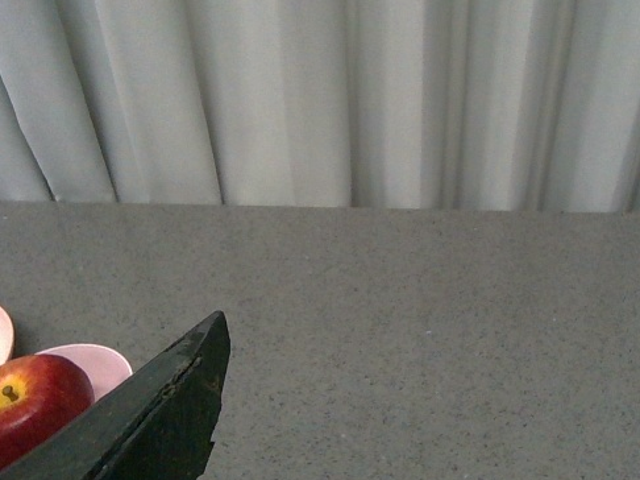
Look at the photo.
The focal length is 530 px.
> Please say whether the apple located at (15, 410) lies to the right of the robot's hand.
no
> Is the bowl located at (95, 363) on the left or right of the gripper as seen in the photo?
left
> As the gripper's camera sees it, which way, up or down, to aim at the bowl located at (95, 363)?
down
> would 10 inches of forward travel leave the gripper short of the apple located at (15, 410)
no
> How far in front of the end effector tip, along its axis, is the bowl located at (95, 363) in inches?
8.7 inches
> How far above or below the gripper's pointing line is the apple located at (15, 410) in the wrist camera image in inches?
7.8 inches down
